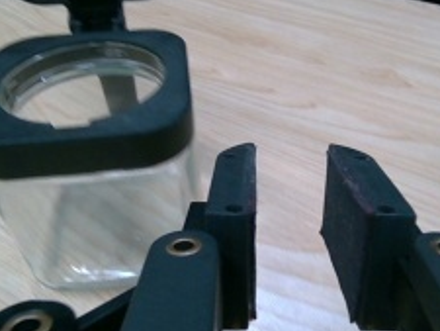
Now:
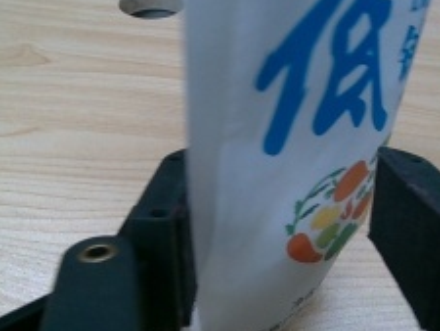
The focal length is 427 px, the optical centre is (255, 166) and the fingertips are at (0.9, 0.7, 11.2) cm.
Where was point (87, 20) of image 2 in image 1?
[439, 59]
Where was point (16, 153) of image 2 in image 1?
[396, 153]
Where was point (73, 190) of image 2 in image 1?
out of view
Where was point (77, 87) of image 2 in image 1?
[439, 112]
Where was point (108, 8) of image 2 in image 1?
out of view
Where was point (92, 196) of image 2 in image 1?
out of view
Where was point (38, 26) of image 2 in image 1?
[397, 56]
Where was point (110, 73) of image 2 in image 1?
out of view
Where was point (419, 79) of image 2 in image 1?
out of view
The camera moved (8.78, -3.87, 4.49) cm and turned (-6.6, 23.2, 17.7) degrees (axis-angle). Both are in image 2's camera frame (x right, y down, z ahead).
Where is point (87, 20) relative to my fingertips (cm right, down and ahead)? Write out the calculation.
In image 1: (439, 59)
Lens distortion: small
With the camera's turn undone = (439, 59) rotated by (6.6, -23.2, -17.7) degrees = (215, -9)
Parallax in x = 215 - 87 = 128 px
Pixels from centre = 215 - 255 = -40 px
Depth = (focal length · move right - pixels from centre · move ahead) / parallax = (427 · 8.78 - (-40) · 4.49) / 128 = (3749.06 - (-179.6)) / 128 = 3928.66 / 128 = 30.7 cm
Right of the camera ≈ -12.2 cm
Down from the camera ≈ -10.6 cm
Offset = (right, down, depth) - fingertips = (-12.2, -10.6, 30.7) - (0.9, 0.7, 11.2) = (-13.1, -11.3, 19.5) cm
Is that point where the fingertips would close? no
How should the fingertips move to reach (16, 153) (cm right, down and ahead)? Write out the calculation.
In image 1: (396, 153)
Lens distortion: small
With the camera's turn undone = (396, 153) rotated by (6.6, -23.2, -17.7) degrees = (204, 90)
Parallax in x = 204 - 16 = 188 px
Pixels from centre = 204 - 255 = -51 px
Depth = (focal length · move right - pixels from centre · move ahead) / parallax = (427 · 8.78 - (-51) · 4.49) / 188 = (3749.06 - (-228.99)) / 188 = 3978.05 / 188 = 21.2 cm
Right of the camera = (x - centre x) · depth / focal length = (16 - 255) · 21.2 / 427 = -11.9 cm
Down from the camera = (y - centre y) · depth / focal length = (153 - 166) · 21.2 / 427 = -0.6 cm
Offset = (right, down, depth) - fingertips = (-11.9, -0.6, 21.2) - (0.9, 0.7, 11.2) = (-12.8, -1.3, 10.0) cm
Is that point where the fingertips would close? no
